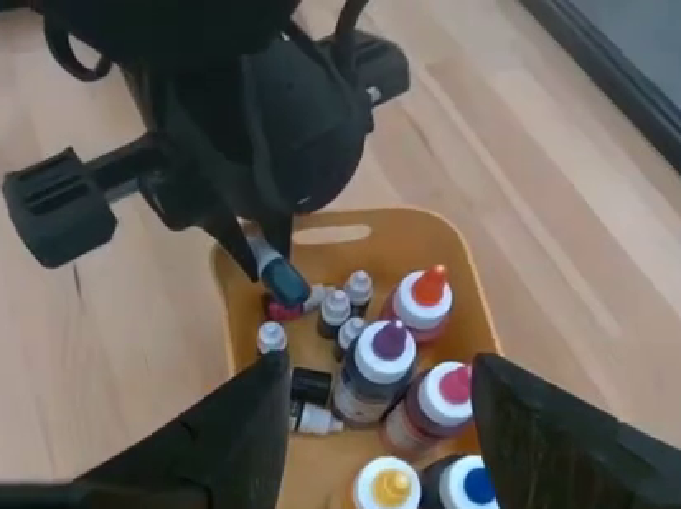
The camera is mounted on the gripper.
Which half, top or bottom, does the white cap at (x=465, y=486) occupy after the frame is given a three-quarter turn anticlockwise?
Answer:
Bottom.
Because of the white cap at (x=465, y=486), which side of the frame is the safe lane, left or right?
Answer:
Left.
